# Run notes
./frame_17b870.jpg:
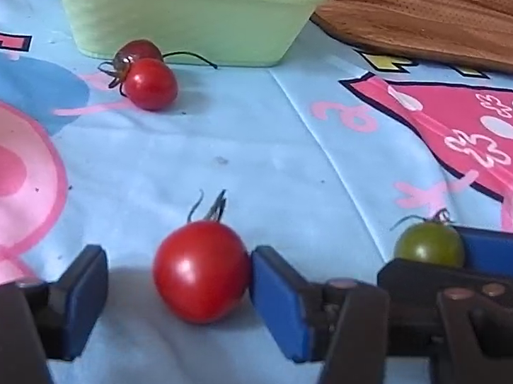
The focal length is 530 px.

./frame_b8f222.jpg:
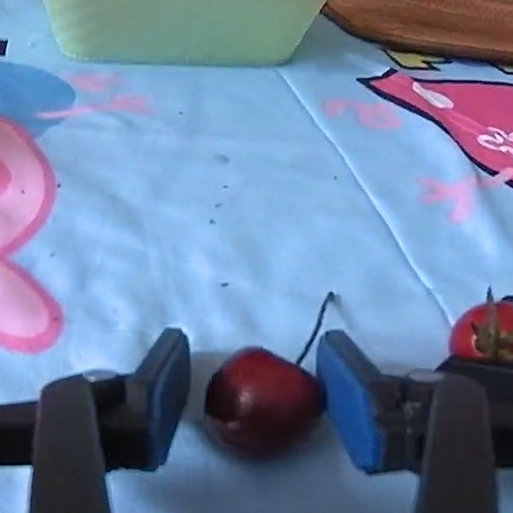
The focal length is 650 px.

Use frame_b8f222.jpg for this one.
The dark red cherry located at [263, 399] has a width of 1.0 in.
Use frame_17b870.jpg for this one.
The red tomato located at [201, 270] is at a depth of 5.6 in.
